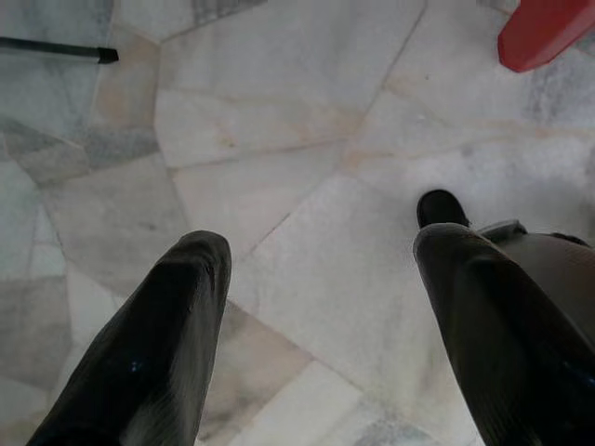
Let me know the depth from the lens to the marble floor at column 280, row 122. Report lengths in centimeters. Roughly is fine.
The camera is 67 cm from the marble floor at column 280, row 122.
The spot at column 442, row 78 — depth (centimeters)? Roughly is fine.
That's 61 cm.
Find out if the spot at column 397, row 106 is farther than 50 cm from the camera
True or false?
True.
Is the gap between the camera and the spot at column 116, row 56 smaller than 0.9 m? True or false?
True.
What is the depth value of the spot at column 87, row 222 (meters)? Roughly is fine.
Looks like 0.81 m.
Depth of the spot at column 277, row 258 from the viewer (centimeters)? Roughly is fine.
Estimated at 70 cm.
